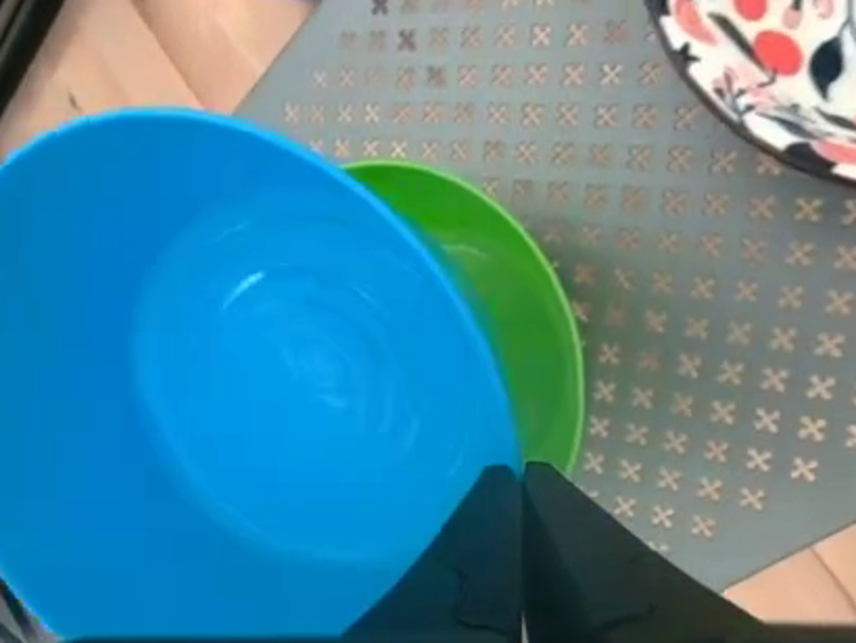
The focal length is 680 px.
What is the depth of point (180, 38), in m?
0.453
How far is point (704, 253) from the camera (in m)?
0.188
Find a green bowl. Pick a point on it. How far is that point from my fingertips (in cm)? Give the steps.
Where the fingertips would meet: at (519, 494), depth ≈ 10.9 cm
Green bowl: at (552, 439), depth ≈ 17.3 cm
Ahead = object depth − fingertip depth = 17.3 − 10.9 = 6.4 cm
Right of the fingertips ≈ 1.5 cm
Down from the fingertips ≈ -0.3 cm
Straight-line distance = √(ahead² + right² + down²) = √(6.4² + 1.5² + (-0.3)²) = 6.6 cm
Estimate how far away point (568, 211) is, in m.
0.202
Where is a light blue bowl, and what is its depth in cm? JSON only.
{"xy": [222, 416], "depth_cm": 16.3}
